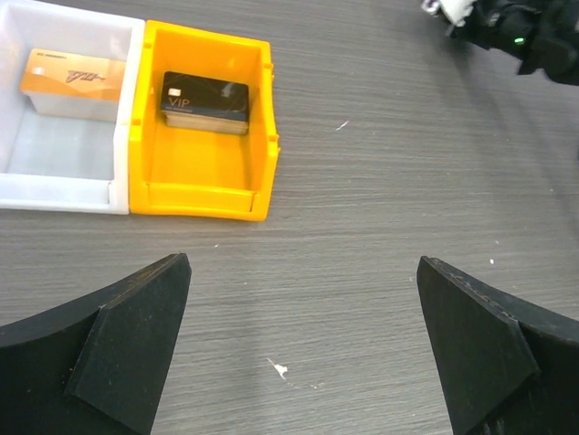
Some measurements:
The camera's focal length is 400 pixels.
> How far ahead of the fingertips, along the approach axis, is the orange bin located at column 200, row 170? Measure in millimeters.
215
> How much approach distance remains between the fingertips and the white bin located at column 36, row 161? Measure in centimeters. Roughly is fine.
19
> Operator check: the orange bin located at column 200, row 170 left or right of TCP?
left
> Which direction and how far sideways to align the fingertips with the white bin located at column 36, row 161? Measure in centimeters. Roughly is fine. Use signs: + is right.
-25
